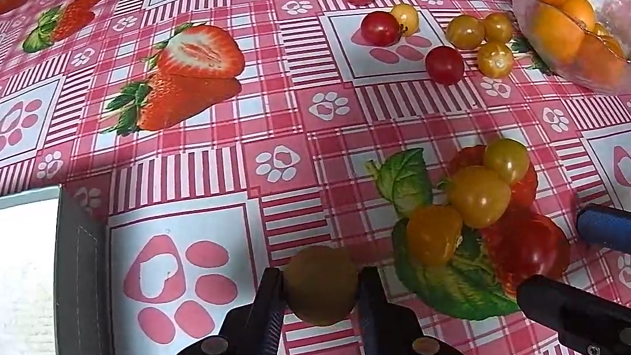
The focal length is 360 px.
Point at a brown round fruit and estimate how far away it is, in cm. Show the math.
Location: (318, 275)
Edges: (320, 245), (320, 325)
Span in pixels = 325 - 245 = 80 px
True span ≈ 2.6 cm
Distance = focal length × true span / span in pixels = 360 × 2.6 / 80 = 11.7 cm
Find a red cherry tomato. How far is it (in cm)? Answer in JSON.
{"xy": [444, 63], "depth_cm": 16.7}
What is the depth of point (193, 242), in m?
0.136
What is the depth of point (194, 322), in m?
0.121
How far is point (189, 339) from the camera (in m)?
0.117
